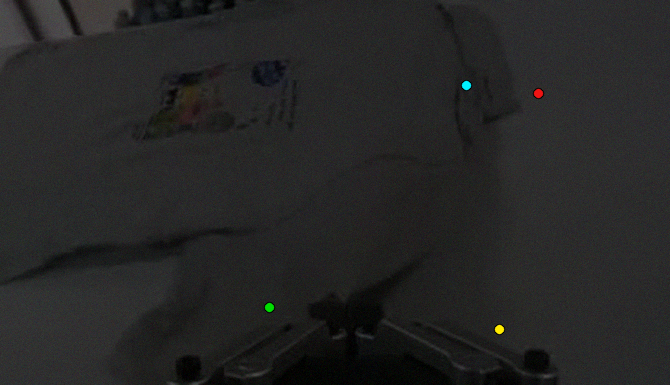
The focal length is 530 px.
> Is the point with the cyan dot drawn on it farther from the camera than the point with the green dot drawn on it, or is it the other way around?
the point with the cyan dot drawn on it
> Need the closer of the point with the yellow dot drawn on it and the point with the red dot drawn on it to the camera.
the point with the yellow dot drawn on it
